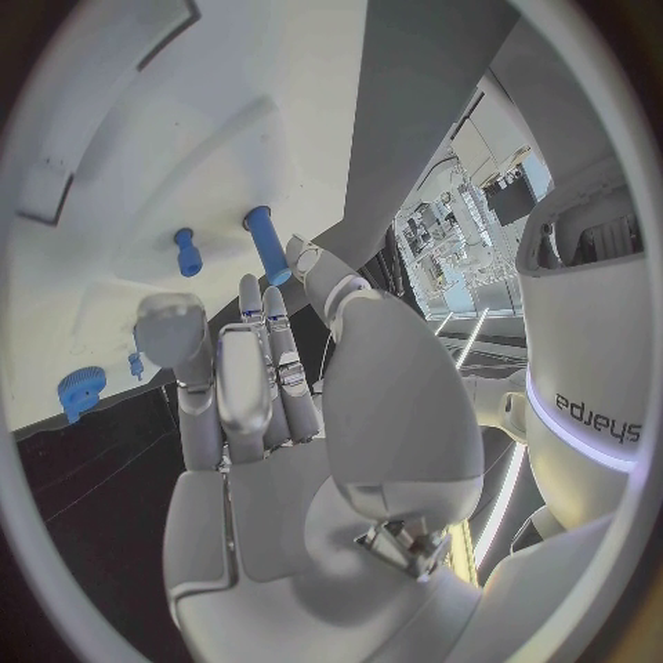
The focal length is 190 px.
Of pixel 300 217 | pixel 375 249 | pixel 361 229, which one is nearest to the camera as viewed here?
pixel 300 217

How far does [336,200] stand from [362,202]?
0.054 metres

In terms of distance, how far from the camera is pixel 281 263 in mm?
108

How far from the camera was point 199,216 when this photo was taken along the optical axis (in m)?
0.083

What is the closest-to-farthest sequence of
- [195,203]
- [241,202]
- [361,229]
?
[195,203], [241,202], [361,229]

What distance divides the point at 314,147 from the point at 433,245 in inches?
142.35

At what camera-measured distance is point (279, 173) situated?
0.098 m

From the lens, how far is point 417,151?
0.154 m

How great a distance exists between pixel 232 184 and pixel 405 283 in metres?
1.474

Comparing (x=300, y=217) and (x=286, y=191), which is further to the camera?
(x=300, y=217)

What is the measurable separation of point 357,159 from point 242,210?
97 millimetres

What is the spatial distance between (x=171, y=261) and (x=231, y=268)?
0.205 feet

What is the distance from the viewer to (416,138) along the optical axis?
5.22 inches

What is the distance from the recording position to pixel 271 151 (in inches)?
3.17

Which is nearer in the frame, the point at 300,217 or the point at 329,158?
the point at 329,158

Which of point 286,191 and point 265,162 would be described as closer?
point 265,162

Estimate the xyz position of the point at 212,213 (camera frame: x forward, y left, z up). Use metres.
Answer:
(0.088, 0.065, 0.054)

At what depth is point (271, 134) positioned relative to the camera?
72 millimetres

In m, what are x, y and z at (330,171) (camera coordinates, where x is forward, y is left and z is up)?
(0.125, -0.005, 0.099)

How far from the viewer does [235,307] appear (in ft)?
0.814

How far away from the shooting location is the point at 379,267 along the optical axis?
70.9 centimetres

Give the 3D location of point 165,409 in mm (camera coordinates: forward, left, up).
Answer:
(629, 719, -284)

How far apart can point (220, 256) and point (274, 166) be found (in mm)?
70
